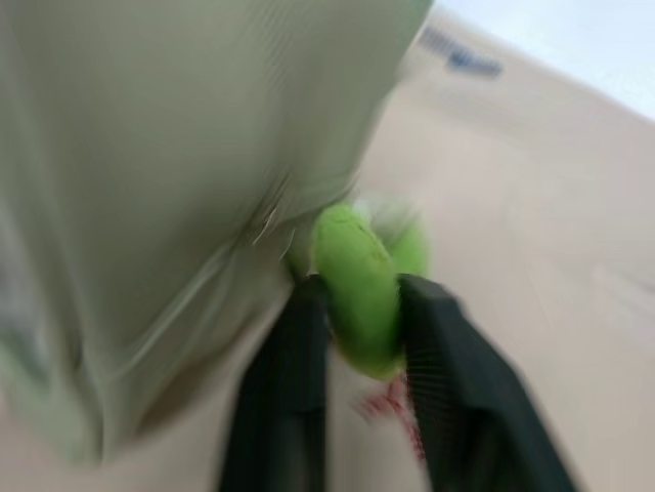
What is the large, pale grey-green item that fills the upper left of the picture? A bag or pouch
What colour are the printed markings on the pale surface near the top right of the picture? Blue
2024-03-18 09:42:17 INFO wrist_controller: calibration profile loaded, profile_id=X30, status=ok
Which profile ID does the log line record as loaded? X30
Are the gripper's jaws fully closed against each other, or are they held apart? Held apart, around an object
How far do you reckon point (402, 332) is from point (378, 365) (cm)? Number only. 0.9
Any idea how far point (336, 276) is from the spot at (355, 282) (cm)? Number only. 0.5
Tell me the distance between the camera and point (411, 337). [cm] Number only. 8.4
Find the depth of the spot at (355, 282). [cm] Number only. 8.8
